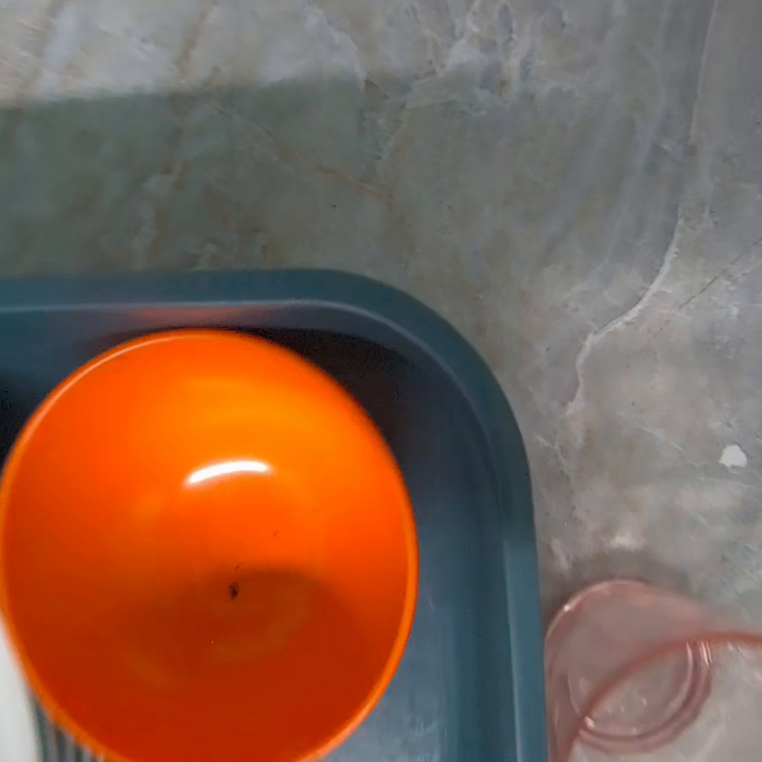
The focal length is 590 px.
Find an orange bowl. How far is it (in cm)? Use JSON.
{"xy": [207, 552], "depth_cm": 19.5}
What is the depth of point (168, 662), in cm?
17.8
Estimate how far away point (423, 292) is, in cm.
20.1
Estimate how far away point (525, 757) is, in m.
0.137
